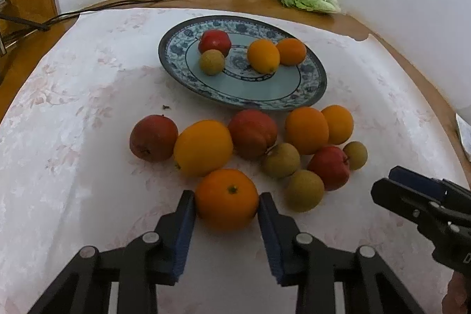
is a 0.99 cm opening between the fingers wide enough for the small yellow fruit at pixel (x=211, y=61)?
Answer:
no
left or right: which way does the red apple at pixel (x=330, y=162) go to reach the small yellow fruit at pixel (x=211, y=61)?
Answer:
left
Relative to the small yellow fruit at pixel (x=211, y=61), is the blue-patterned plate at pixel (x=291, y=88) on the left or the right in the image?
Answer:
right
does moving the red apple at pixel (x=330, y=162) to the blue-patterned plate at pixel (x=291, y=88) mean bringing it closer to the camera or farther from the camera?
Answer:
farther
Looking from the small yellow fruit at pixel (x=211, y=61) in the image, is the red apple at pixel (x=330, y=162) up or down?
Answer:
down
